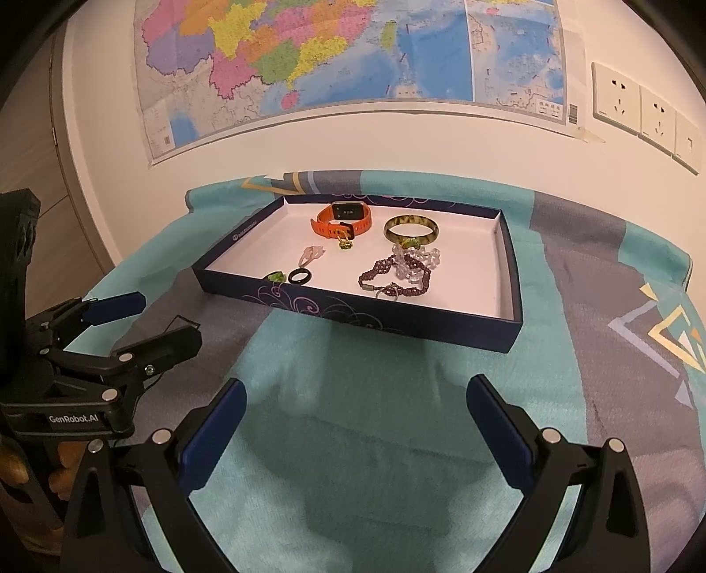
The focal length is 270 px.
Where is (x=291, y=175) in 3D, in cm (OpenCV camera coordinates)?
(-10.7, -21.9, 41.4)

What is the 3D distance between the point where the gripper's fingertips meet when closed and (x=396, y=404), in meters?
0.042

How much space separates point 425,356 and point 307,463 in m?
0.103

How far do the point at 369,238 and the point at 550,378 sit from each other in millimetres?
229

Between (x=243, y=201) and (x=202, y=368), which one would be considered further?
(x=243, y=201)

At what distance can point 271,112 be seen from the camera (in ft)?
1.176

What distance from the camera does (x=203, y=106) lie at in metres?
0.374

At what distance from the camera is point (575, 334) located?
167 millimetres

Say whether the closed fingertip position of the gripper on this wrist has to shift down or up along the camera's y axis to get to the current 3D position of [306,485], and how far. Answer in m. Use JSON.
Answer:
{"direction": "down", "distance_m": 0.061}

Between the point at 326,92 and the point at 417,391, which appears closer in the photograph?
the point at 417,391

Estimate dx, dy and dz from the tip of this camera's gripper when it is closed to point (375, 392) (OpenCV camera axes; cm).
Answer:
(1.2, 1.8, 3.2)

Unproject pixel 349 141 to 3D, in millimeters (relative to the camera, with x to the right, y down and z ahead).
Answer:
(-8, -250, 359)

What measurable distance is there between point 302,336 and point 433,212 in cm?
21.6

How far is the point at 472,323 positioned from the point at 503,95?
12.48 inches

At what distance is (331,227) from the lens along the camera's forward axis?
0.294 meters

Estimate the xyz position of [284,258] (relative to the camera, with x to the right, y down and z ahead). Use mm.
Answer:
(-77, -51, 285)

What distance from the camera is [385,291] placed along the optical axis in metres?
0.227

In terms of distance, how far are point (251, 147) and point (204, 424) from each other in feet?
1.646

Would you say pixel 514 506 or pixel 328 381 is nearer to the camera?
pixel 514 506

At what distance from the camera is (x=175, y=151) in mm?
473

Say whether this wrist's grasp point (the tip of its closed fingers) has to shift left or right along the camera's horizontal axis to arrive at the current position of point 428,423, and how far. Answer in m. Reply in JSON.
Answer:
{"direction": "right", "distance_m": 0.041}

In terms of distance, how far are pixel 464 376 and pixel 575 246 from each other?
26.7 cm

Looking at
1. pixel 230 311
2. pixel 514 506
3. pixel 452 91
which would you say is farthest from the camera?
pixel 452 91

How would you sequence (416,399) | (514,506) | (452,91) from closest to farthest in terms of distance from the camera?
(514,506), (416,399), (452,91)

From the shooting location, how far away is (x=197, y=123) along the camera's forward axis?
406 mm

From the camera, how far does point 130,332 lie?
0.225 metres

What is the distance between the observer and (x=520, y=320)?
149 millimetres
